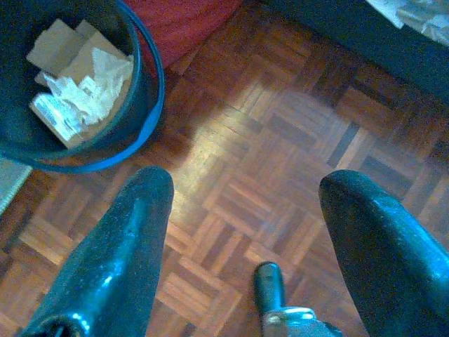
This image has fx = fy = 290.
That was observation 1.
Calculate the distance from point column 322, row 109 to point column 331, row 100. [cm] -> 3.0 cm
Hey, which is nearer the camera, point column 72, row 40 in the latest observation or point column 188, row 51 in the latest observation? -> point column 72, row 40 in the latest observation
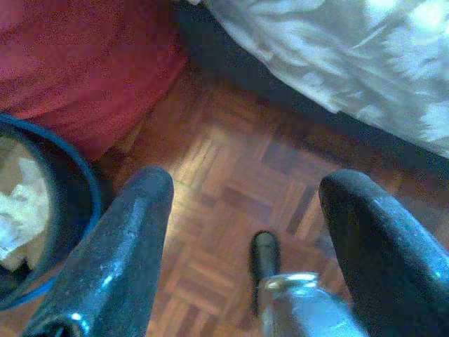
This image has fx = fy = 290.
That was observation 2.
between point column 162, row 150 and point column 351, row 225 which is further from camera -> point column 162, row 150
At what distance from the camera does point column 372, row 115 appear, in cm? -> 43.4 cm
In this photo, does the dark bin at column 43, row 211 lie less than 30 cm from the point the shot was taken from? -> no
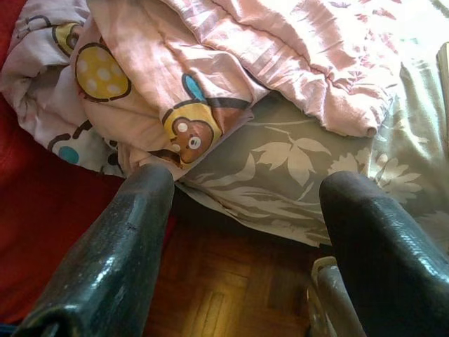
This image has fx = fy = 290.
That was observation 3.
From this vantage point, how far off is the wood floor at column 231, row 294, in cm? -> 65.1 cm
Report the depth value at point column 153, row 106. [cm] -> 28.5 cm
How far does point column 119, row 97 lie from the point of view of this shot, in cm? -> 31.4 cm
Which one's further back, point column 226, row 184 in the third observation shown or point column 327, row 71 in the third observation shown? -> point column 226, row 184 in the third observation shown
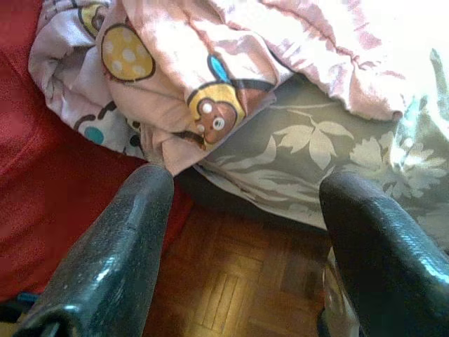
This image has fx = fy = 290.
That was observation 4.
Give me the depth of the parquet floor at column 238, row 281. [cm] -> 66.8 cm
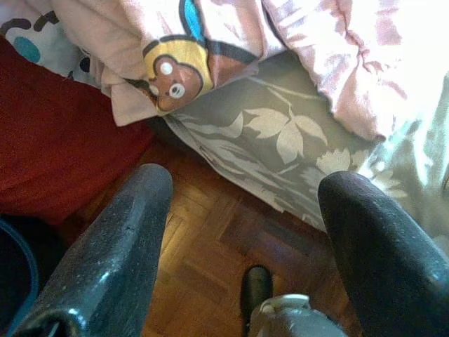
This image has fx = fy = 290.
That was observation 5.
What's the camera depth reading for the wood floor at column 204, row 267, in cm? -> 64.9 cm
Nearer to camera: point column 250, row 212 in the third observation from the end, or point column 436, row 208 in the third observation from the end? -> point column 436, row 208 in the third observation from the end
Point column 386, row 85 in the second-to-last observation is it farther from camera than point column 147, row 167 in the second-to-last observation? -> yes
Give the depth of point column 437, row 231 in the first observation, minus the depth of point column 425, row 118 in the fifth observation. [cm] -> 39.0 cm
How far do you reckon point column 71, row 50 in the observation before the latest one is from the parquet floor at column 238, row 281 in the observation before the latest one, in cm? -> 56.7 cm
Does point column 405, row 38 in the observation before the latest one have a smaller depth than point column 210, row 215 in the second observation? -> yes
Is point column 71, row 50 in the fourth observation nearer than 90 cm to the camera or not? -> yes
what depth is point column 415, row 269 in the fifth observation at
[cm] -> 5.8 cm
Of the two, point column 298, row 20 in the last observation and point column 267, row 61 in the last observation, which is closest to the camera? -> point column 298, row 20 in the last observation
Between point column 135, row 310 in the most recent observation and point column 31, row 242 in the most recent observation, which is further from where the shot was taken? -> point column 31, row 242 in the most recent observation
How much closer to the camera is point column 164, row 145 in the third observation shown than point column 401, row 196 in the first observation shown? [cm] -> 33.8 cm
